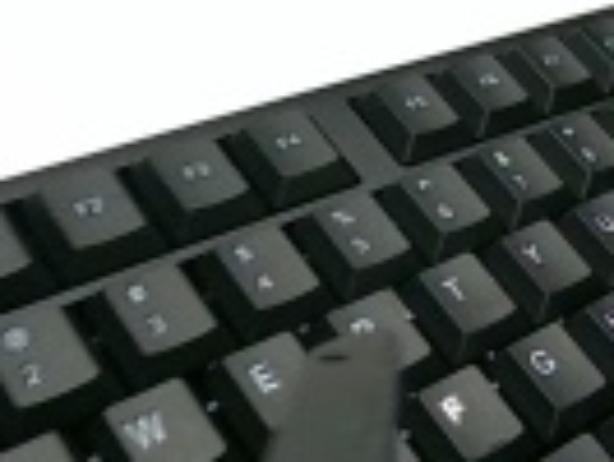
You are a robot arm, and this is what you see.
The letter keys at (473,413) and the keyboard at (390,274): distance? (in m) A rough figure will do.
approx. 0.03 meters
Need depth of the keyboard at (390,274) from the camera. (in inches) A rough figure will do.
approx. 7 inches
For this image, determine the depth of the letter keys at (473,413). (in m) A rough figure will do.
approx. 0.15 meters
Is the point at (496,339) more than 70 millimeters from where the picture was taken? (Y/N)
Y
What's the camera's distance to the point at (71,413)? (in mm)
approx. 145 millimeters
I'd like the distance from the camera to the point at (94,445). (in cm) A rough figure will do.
approx. 14 centimeters
